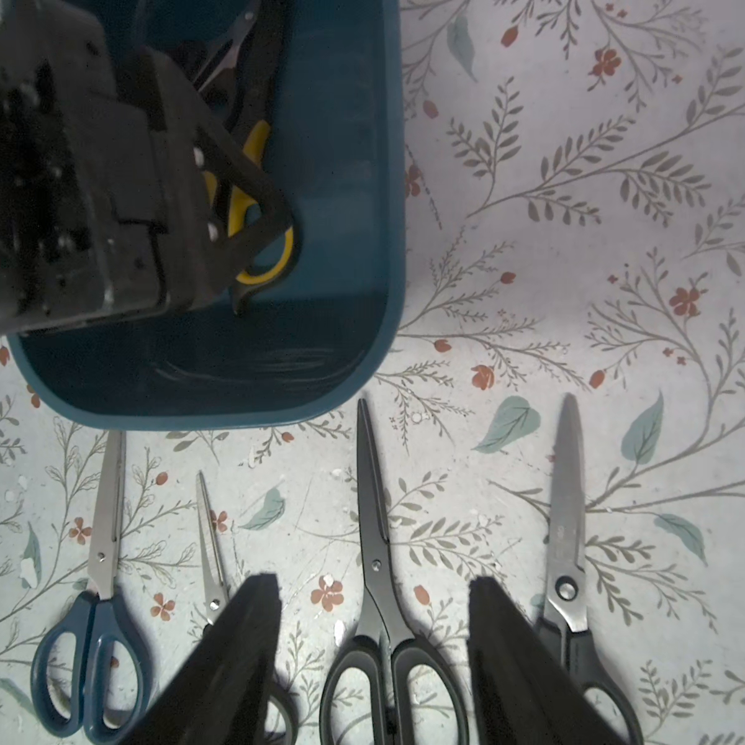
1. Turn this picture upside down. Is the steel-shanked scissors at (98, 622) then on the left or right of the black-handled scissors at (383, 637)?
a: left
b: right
b
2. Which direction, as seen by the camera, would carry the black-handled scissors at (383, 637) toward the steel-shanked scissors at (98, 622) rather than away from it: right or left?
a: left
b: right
a
